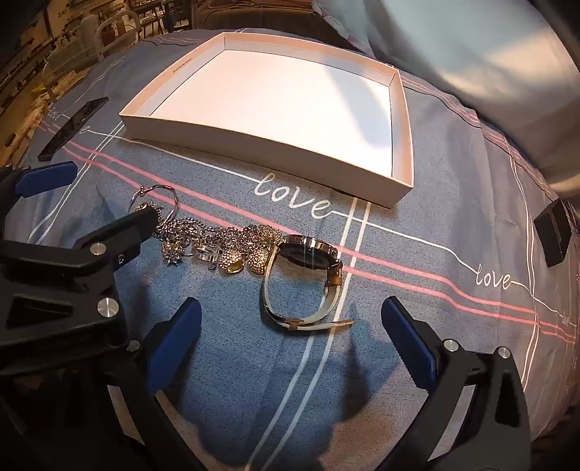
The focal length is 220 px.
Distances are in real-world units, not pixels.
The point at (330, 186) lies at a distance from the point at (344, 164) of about 3 cm.
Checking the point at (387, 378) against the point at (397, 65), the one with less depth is the point at (387, 378).
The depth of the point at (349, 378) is 13 cm.
